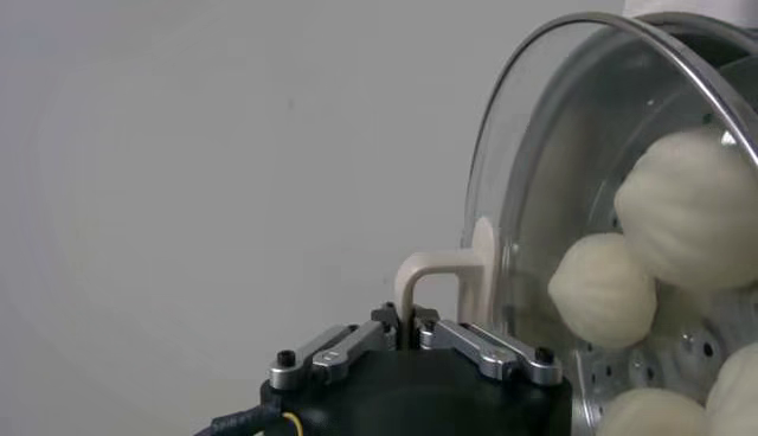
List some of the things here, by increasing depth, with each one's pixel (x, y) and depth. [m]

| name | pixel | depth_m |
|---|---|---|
| white steamed bun | [687, 210] | 0.168 |
| white steamed bun | [597, 288] | 0.244 |

